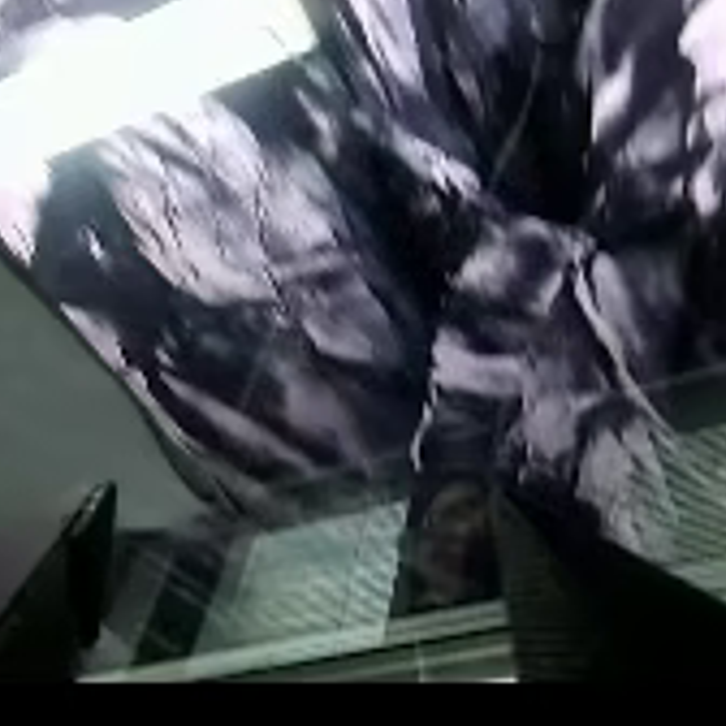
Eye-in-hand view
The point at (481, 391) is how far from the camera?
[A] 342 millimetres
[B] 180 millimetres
[A] 342 millimetres

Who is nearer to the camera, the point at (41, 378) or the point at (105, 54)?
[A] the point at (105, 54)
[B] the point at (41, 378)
[A] the point at (105, 54)

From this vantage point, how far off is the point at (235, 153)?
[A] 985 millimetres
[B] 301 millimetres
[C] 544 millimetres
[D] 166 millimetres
[B] 301 millimetres

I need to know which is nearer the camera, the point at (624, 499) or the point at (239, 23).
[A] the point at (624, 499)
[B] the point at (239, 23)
[B] the point at (239, 23)

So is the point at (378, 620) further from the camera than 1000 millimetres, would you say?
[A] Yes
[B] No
[B] No

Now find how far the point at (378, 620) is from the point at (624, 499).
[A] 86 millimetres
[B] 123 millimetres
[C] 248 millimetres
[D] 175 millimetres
[B] 123 millimetres

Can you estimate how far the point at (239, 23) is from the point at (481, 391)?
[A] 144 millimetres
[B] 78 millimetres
[A] 144 millimetres

